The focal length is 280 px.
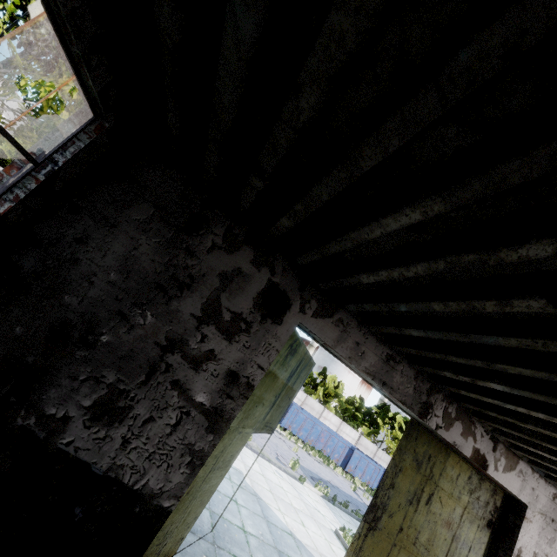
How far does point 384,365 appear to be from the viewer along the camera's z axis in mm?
4363

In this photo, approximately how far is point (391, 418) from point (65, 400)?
45244mm

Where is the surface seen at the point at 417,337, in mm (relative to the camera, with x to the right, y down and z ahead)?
(1966, 832, 3945)

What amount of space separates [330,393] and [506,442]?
1238 inches

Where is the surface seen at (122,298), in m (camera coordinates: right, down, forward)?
(-1.85, 0.24, 3.30)

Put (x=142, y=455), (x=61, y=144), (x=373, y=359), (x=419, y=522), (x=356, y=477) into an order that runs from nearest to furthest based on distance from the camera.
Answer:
1. (x=61, y=144)
2. (x=142, y=455)
3. (x=373, y=359)
4. (x=419, y=522)
5. (x=356, y=477)

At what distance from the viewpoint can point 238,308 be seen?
12.2 feet

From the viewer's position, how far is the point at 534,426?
142 inches

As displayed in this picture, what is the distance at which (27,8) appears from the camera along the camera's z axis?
16.3 ft

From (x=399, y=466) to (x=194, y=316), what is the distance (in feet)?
13.7

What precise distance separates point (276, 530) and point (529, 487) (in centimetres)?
604

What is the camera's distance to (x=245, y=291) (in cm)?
379

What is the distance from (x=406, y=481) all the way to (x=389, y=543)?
0.92 metres

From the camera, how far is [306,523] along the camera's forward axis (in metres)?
9.33

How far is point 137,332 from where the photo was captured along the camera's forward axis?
3.31 metres

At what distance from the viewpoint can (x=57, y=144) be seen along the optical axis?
2838 millimetres

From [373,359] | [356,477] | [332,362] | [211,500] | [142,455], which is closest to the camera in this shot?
[142,455]

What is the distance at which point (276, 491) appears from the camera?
10.1 metres

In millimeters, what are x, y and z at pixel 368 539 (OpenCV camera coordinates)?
(1386, 4011, 4285)

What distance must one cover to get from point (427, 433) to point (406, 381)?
4.05ft

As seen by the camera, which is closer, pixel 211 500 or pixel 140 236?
pixel 140 236

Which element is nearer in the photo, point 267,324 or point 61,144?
point 61,144

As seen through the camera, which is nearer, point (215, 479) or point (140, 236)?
point (140, 236)
